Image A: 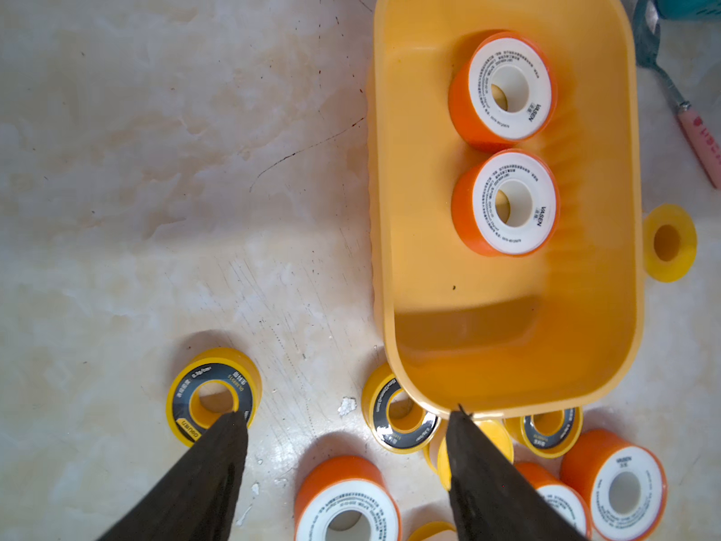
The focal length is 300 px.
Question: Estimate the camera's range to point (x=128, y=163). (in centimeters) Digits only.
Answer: 18.0

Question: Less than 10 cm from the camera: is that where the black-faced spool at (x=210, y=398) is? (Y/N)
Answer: N

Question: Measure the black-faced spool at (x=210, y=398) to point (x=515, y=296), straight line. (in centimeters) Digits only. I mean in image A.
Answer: 23.2

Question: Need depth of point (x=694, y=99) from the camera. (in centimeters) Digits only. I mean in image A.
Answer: 28.4

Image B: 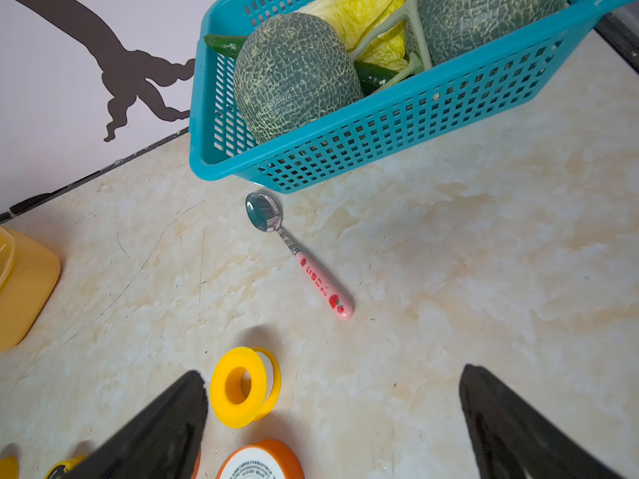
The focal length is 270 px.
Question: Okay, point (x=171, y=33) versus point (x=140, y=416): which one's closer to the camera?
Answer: point (x=140, y=416)

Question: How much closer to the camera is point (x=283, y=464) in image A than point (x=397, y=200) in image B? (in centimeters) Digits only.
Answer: 6.1

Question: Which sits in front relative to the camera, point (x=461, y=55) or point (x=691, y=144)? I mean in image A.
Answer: point (x=461, y=55)

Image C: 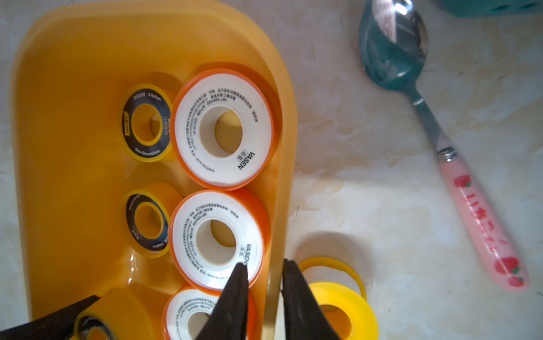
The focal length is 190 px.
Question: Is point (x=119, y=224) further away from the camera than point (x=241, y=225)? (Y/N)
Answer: Y

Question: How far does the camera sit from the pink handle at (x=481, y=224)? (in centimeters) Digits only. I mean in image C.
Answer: 11.0

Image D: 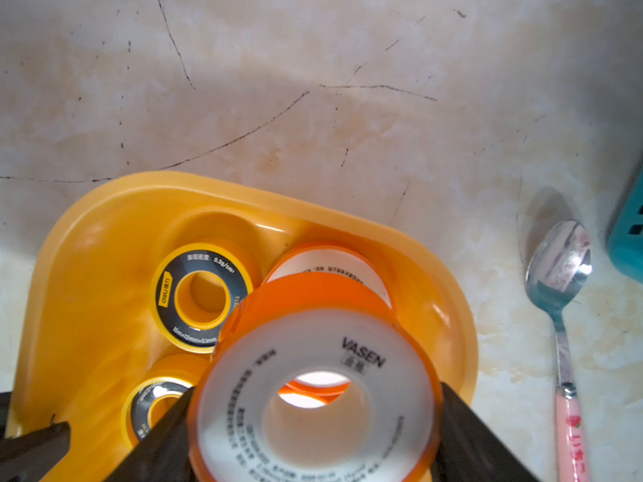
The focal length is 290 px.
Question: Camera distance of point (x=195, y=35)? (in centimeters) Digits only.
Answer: 15.8

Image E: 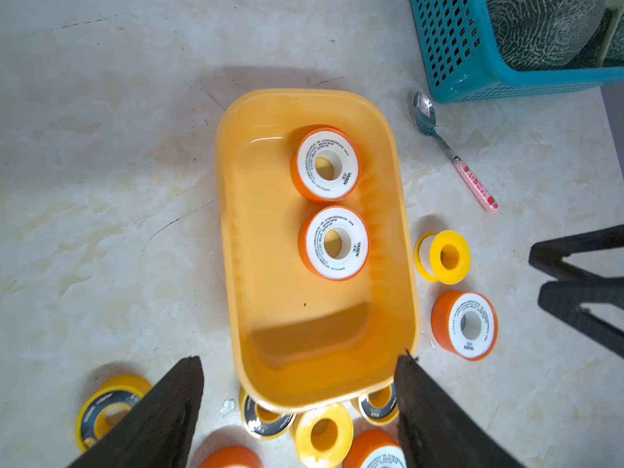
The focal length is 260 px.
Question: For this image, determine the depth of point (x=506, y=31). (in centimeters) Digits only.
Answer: 27.2

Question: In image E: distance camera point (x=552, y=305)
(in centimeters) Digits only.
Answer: 15.9

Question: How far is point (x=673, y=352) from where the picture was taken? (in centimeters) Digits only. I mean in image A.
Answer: 28.2

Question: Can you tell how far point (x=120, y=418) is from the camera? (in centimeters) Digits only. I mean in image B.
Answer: 31.4

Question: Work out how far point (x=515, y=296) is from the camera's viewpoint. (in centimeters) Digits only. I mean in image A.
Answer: 24.5

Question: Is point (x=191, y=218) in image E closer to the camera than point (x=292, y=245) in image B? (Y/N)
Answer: Y

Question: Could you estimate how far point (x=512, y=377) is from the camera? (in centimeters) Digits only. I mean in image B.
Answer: 18.8

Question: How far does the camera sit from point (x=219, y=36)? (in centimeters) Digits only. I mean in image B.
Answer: 29.6

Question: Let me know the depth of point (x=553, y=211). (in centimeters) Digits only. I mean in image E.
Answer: 39.8

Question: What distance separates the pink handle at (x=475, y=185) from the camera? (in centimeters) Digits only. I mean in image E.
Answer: 34.5

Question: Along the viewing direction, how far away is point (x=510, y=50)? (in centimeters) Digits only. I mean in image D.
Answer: 16.4

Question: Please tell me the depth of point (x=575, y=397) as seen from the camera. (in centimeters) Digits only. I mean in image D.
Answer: 17.7

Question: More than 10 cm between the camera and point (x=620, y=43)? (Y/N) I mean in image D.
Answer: Y

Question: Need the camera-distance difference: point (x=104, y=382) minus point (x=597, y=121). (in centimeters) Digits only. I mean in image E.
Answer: -23.4

